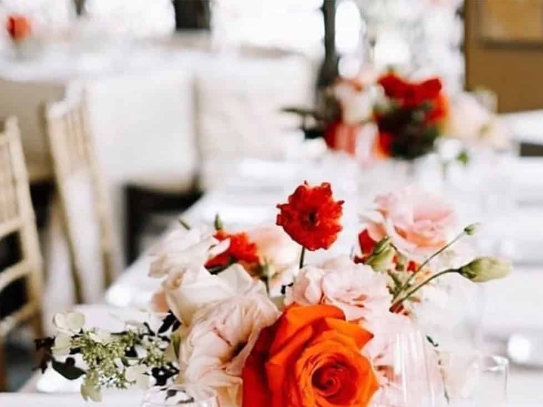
[INFO] proximity winner the spot at pixel (236, 375) vs the spot at pixel (86, 144): the spot at pixel (236, 375)
[INFO] depth reading for the chair backrest located at (81, 197): 10.8 feet
[INFO] the spot at pixel (425, 266) depth (from camera): 5.4 feet
[INFO] range to the spot at pixel (447, 236): 5.5 feet
